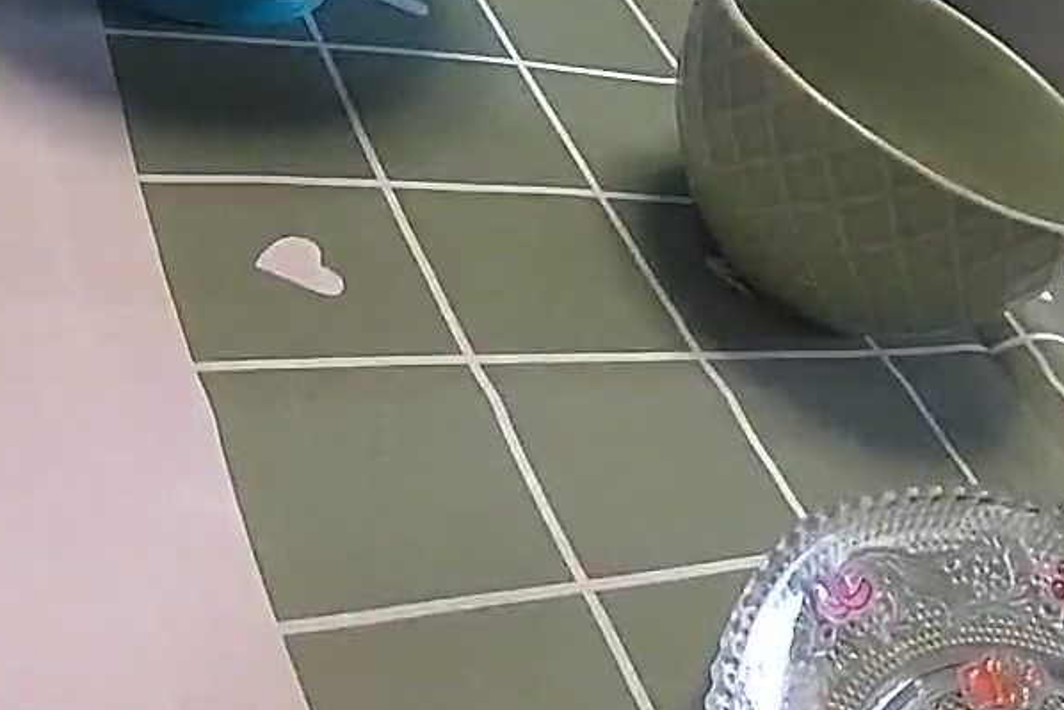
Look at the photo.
[request] Does the green bowl at (890,177) measure under 0.2 m across?
[reply] yes
[request] In which horizontal direction must the green bowl at (890,177) be translated to be centred in the frame?
[reply] left
